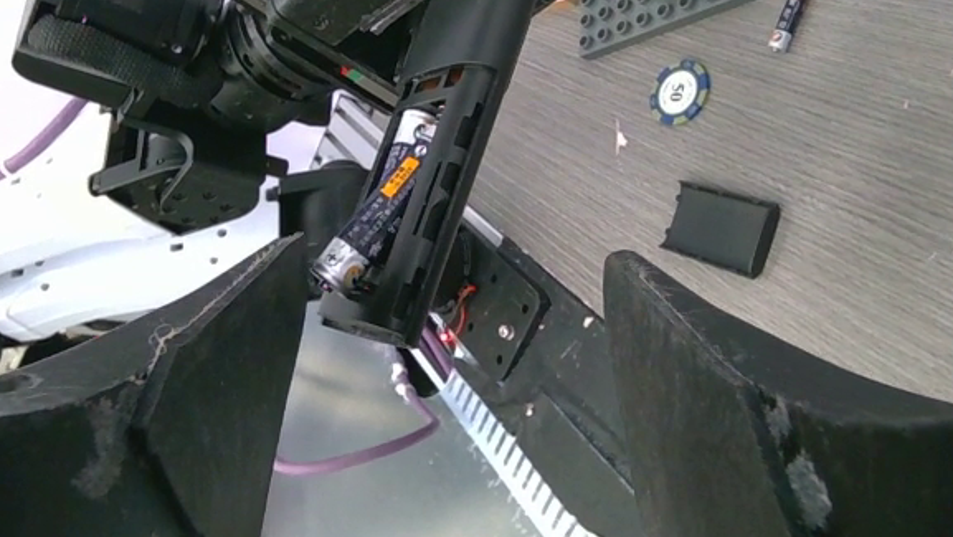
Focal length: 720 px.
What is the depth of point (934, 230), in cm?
30.1
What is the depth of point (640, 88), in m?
0.449
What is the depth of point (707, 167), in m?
0.396
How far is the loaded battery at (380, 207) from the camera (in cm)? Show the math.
Physical size ≈ 4.4 cm
Opposite edges: (331, 290), (434, 118)
Apparent size = sqrt((434 - 331)^2 + (290 - 118)^2) = 200 px
Distance = focal length * physical size / apparent size = 720 * 4.4 / 200 = 15.8 cm
